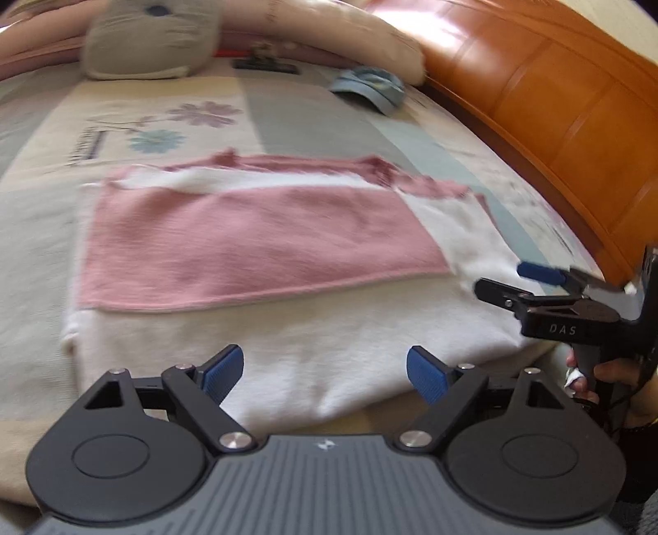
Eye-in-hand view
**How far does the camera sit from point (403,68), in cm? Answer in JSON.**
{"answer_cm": 81.2}

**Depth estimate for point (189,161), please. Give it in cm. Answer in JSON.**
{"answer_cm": 29.9}

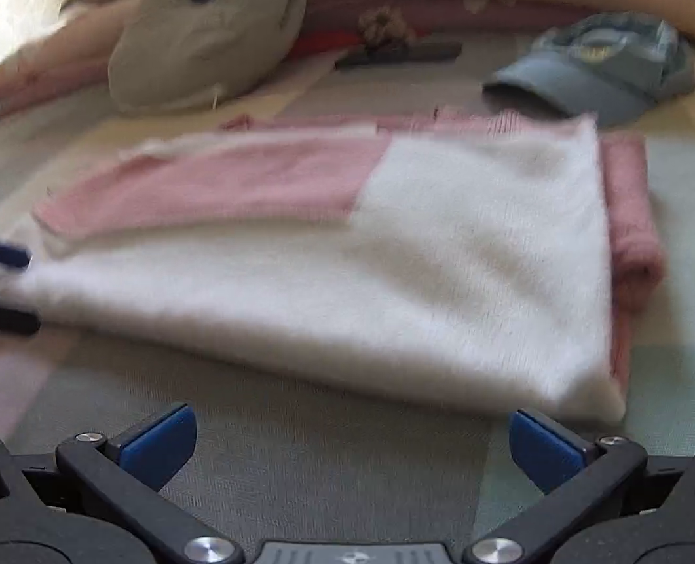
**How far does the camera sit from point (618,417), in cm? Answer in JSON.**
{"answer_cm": 15.2}

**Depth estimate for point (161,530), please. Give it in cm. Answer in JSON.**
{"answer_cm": 6.0}

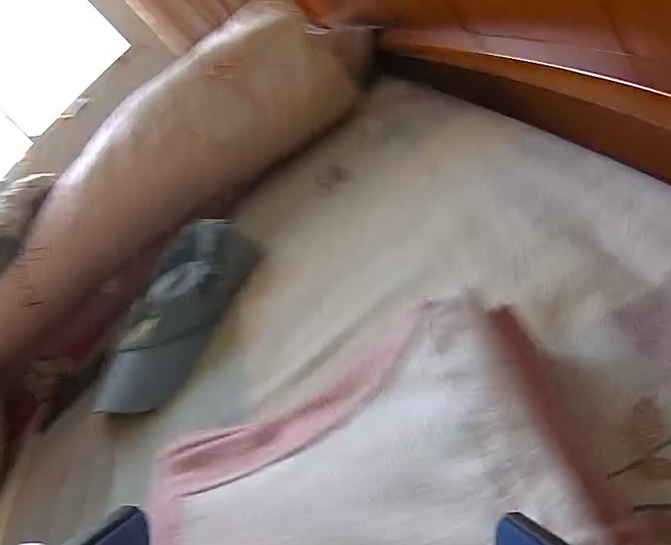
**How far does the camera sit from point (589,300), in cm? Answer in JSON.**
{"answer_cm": 26.7}

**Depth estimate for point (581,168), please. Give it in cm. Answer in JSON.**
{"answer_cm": 35.9}

